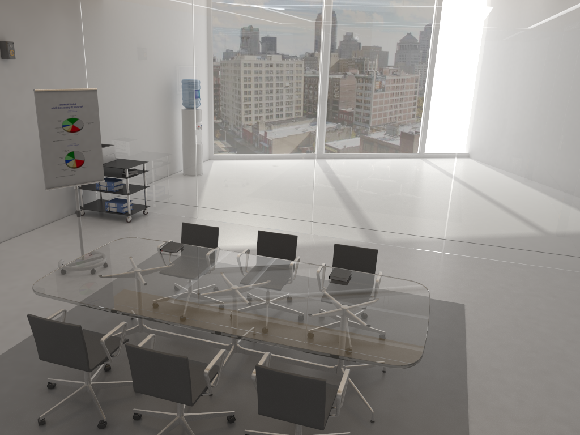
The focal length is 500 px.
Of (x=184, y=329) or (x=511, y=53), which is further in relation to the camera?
(x=511, y=53)

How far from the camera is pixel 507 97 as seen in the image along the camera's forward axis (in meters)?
6.14

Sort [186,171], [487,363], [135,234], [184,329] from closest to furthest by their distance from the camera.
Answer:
1. [487,363]
2. [184,329]
3. [135,234]
4. [186,171]

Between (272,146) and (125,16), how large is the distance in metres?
2.90

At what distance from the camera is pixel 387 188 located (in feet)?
22.6

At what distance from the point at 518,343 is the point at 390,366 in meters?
2.28

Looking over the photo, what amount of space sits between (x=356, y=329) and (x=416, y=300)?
71 cm

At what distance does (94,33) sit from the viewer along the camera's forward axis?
24.9ft

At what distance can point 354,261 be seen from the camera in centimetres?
481

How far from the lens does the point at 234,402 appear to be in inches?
149

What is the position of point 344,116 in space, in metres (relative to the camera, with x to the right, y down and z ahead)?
(0.74, -1.37, 6.80)

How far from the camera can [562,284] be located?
609cm

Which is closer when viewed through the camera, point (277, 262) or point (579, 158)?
point (277, 262)

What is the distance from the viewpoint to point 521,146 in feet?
20.5

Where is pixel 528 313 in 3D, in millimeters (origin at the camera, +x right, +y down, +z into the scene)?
(2536, 1020, 5336)

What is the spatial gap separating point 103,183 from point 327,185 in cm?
338

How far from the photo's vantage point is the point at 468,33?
19.9 ft

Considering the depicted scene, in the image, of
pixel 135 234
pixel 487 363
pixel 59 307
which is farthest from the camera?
pixel 135 234

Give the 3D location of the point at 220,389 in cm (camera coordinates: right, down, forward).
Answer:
(-54, 135, 393)

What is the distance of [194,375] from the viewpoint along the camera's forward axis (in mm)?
3411

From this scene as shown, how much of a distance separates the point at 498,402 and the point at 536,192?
11.0 feet

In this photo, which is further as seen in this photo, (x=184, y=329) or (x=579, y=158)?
(x=579, y=158)

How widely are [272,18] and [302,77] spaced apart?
864 mm
